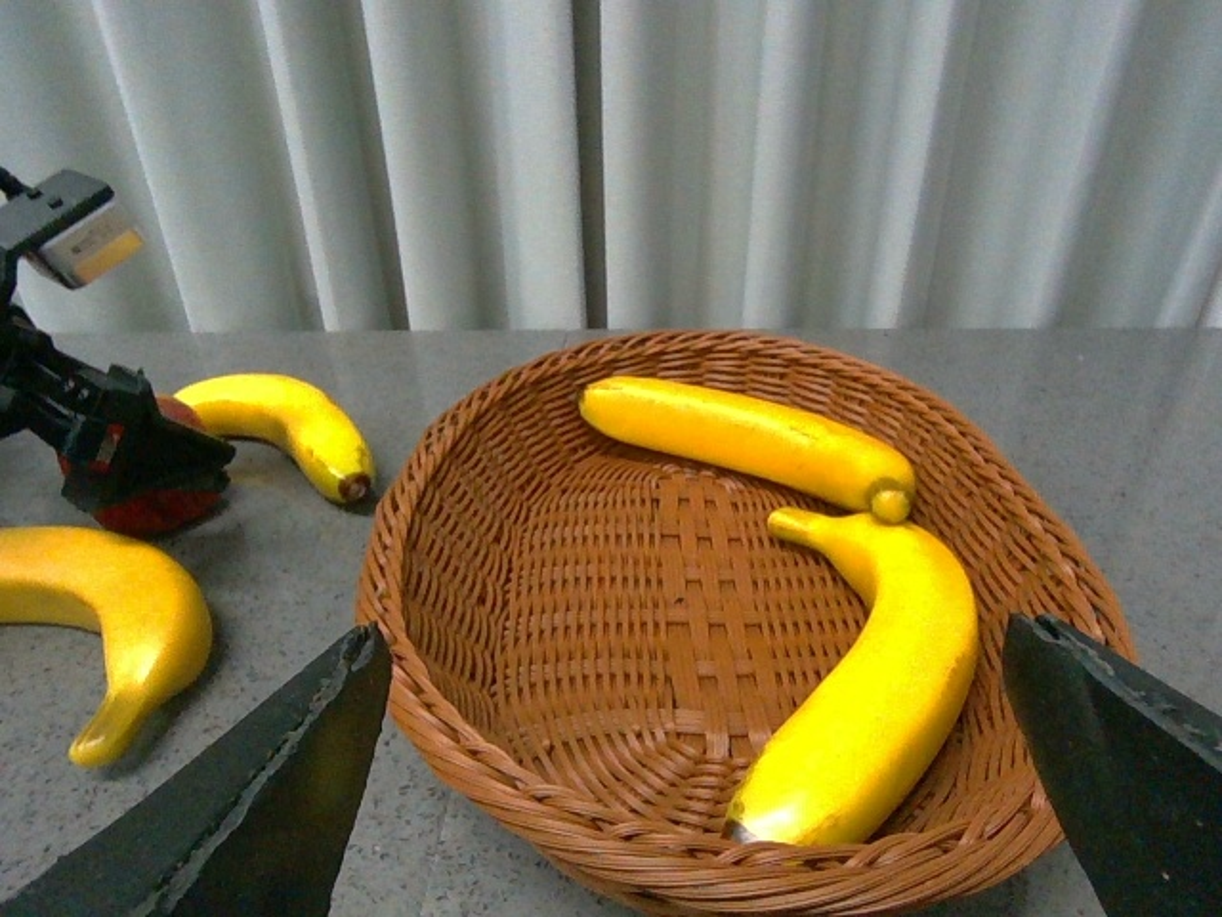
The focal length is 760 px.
Input: I'm curious how wide the long banana seen at 795,447 is.
[1] 7.8 cm [2] 1.9 cm [3] 3.9 cm
Output: 3
Input: What would a ruler say the long banana seen at 795,447 is, lengthwise?
[1] 17.5 cm [2] 37.4 cm [3] 80.0 cm [4] 171.1 cm
Output: 1
Input: Find the depth of the long banana seen at 795,447.
[1] 75.9 cm [2] 37.4 cm
Output: 2
